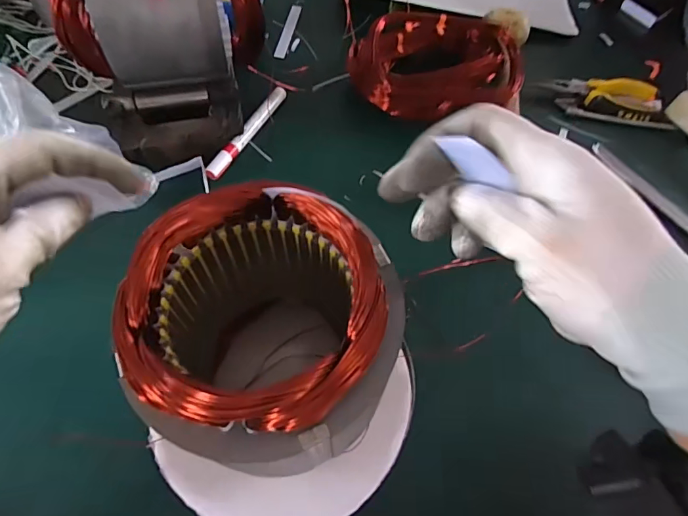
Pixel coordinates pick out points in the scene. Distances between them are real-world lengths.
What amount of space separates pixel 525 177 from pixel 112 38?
1.200ft

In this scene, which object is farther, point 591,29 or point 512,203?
point 591,29

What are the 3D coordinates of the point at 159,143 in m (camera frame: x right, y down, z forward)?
(-0.189, -0.118, 0.471)

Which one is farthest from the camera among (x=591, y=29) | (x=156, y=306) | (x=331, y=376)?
(x=591, y=29)

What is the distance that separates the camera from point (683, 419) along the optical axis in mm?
193

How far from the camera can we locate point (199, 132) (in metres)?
0.477

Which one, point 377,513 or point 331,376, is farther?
point 377,513

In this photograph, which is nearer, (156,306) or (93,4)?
(156,306)

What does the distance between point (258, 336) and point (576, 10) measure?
663 mm

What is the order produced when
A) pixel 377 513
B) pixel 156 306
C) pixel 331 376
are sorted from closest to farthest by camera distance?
pixel 331 376, pixel 156 306, pixel 377 513

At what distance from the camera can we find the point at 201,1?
15.28 inches

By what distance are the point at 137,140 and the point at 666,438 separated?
1.600ft

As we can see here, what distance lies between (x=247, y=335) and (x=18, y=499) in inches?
11.79

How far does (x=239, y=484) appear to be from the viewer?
0.340 m

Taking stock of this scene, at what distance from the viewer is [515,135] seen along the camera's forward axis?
0.639 ft

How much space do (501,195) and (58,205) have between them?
0.678ft

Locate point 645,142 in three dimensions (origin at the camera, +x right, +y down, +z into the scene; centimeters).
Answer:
(37.6, -14.4, 57.2)

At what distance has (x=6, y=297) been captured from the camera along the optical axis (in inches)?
7.38

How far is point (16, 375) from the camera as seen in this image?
445mm

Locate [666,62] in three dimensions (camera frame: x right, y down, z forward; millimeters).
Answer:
(443, -268, 631)

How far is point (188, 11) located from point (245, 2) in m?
0.051

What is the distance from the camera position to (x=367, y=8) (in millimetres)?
658

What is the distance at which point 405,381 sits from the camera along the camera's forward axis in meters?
0.362
